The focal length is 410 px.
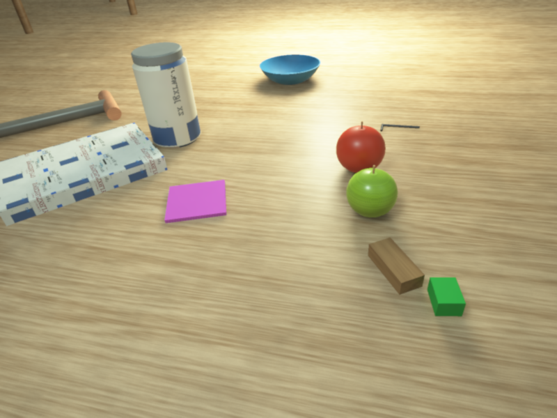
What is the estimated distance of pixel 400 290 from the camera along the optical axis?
39.6 centimetres

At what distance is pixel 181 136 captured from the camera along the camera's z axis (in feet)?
2.17

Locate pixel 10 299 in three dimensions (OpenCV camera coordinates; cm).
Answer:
(-28.3, 9.6, 42.8)

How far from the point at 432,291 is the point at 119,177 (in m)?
0.44

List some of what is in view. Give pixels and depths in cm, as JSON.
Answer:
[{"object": "bowl", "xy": [290, 67], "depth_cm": 92.9}, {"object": "hammer", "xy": [63, 115], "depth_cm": 77.7}, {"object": "block", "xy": [395, 265], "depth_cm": 40.7}, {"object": "tile", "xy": [195, 201], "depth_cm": 54.0}]

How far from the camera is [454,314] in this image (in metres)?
0.37

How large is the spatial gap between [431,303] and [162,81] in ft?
1.56

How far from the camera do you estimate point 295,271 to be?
0.43m

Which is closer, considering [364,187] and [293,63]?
[364,187]

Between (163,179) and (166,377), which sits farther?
(163,179)

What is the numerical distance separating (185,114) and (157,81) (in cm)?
6.7

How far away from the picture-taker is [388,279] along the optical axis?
41.3 cm

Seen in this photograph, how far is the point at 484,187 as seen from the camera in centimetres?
53.1

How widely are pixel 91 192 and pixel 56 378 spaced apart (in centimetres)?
28.9

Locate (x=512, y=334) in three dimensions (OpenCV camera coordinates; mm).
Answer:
(205, 110, 355)

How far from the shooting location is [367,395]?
321mm

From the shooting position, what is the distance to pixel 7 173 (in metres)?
0.60

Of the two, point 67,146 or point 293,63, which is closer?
point 67,146
